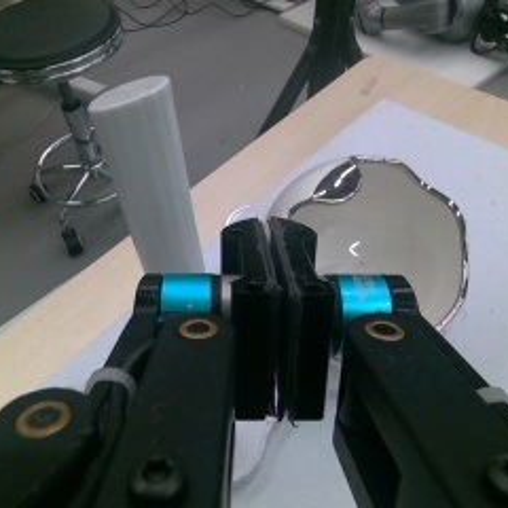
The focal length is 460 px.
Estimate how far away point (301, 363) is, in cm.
8.3
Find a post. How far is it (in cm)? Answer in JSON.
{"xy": [149, 176], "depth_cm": 11.6}
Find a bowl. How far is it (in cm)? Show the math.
Position in the image: (398, 231)
Endpoints: (288, 184), (466, 267)
Size in pixels = √((466 - 288)² + (267 - 184)²) = 196 px
Physical size ≈ 12.6 cm
Distance = focal length × physical size / size in pixels = 460 × 12.6 / 196 = 29.6 cm
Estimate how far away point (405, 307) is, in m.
0.09
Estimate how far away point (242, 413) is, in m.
0.09
